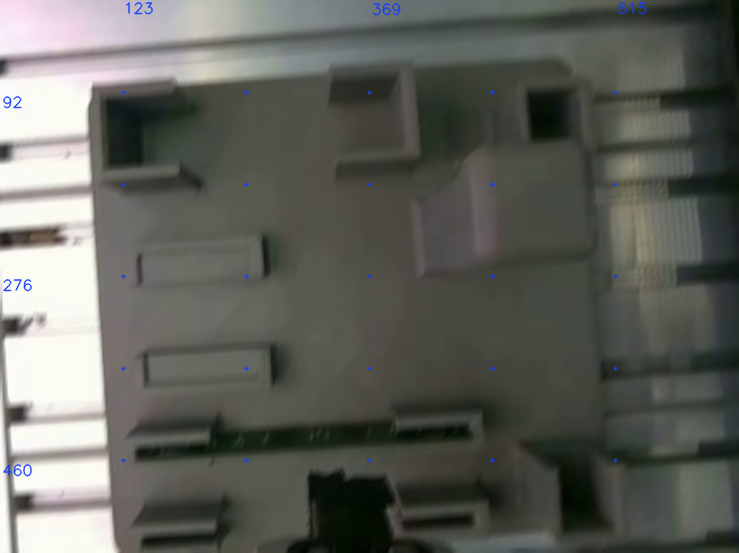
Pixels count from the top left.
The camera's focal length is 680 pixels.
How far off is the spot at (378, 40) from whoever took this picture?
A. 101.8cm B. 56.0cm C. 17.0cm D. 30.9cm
D. 30.9cm
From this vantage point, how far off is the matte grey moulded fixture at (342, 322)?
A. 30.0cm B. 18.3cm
A. 30.0cm
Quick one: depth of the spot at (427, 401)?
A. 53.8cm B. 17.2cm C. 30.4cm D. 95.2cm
C. 30.4cm
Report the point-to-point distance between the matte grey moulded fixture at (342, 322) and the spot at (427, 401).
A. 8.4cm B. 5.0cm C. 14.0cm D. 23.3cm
B. 5.0cm
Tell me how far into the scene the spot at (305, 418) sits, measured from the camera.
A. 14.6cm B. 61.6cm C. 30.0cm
C. 30.0cm
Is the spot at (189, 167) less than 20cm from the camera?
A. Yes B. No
B. No
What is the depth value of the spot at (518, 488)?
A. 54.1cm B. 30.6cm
B. 30.6cm
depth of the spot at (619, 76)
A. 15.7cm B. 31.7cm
B. 31.7cm
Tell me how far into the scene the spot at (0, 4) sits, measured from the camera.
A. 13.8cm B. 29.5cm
B. 29.5cm
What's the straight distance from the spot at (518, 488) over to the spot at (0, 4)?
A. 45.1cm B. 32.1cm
B. 32.1cm
